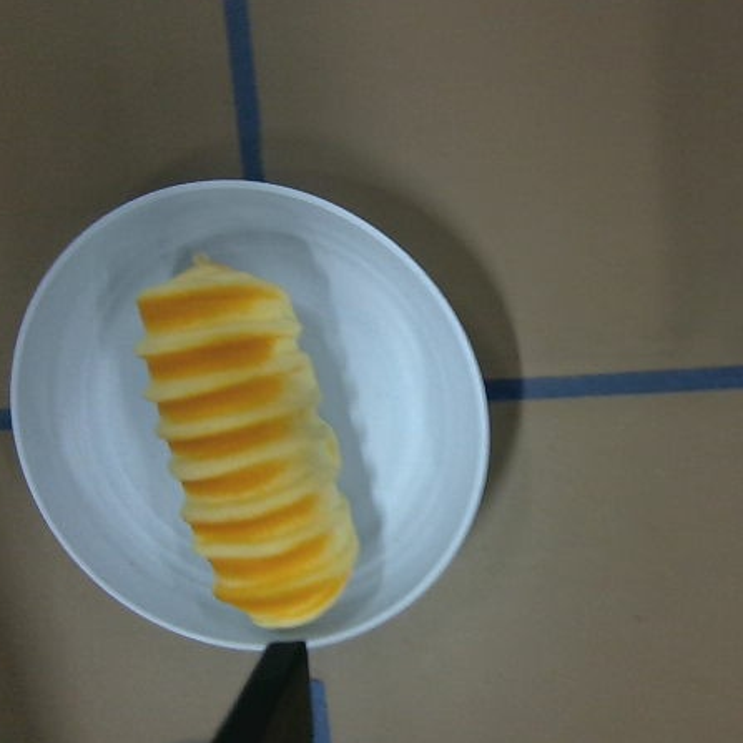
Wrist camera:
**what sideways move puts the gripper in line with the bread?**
10.0 cm to the left or so.

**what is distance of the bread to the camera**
Around 29.8 cm.

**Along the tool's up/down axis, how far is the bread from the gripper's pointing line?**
Move 0.9 cm up.

